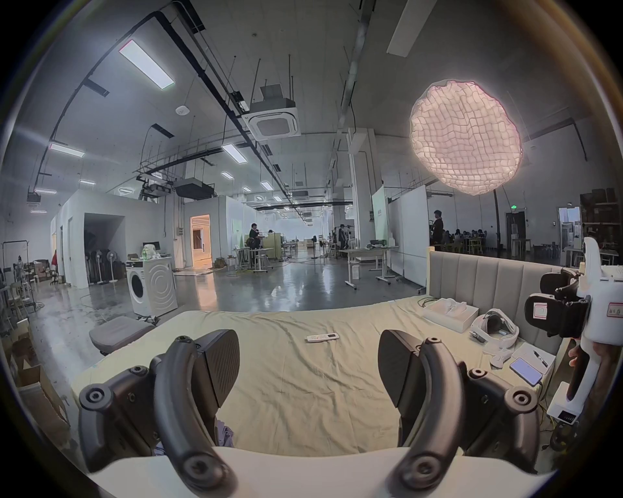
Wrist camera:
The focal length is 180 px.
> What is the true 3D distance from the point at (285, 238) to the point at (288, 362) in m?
Approx. 6.56 m
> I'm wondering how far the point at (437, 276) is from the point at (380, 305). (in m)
Approx. 0.48 m
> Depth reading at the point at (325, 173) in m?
Approx. 7.64 m
